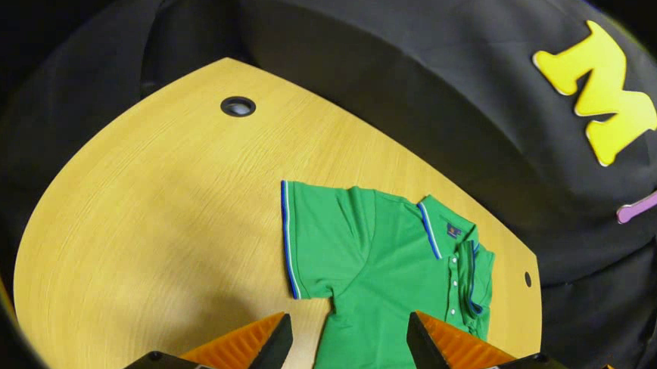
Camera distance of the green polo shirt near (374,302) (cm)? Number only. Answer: 23.1
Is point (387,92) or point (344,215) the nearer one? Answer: point (344,215)
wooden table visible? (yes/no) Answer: Yes
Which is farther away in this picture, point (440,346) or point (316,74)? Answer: point (316,74)
